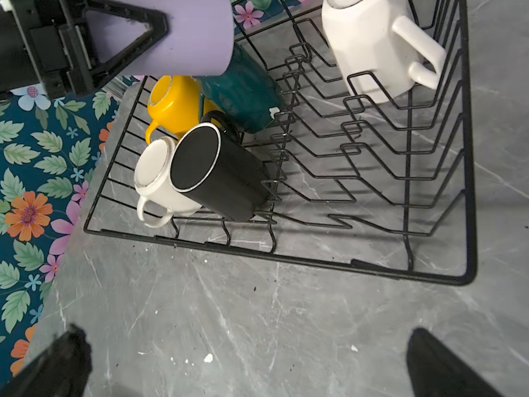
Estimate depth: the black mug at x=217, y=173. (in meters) The camera is 0.332m from the black mug at x=217, y=173.
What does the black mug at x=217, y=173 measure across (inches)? roughly 2.9in
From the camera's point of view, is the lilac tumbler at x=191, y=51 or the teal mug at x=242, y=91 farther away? It would be the teal mug.
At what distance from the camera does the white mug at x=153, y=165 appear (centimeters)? Looks like 42.7cm.
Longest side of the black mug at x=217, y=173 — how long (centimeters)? It's 12.4cm long.
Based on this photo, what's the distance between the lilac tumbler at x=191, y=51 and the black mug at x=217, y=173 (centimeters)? It's about 11.4cm.
